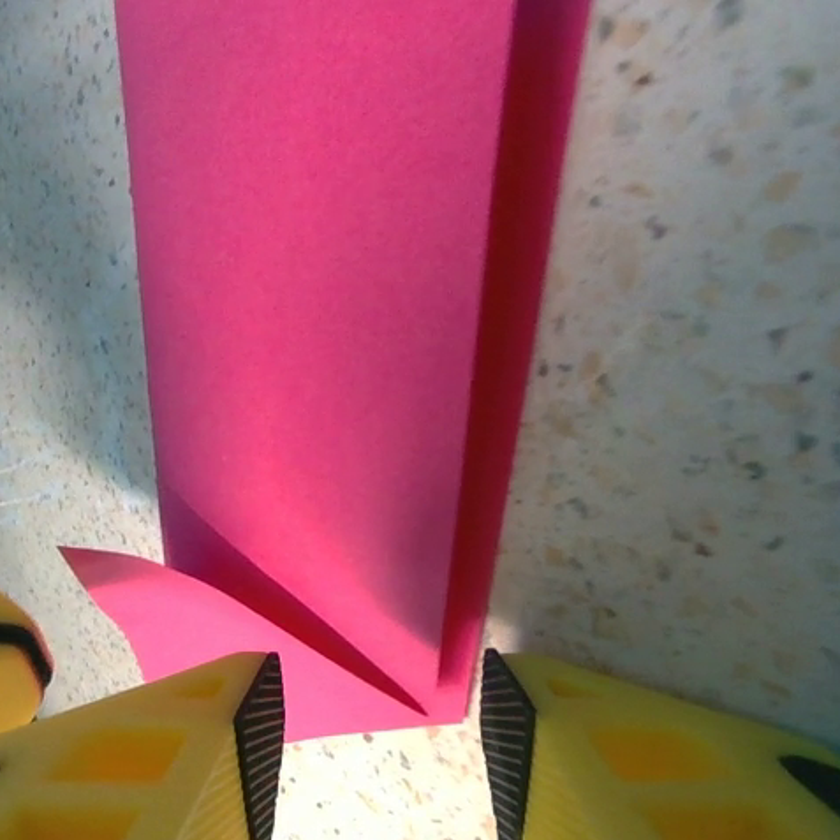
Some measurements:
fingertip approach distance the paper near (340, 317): 0.027 m
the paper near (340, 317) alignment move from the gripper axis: 0.006 m to the left and 0.043 m up
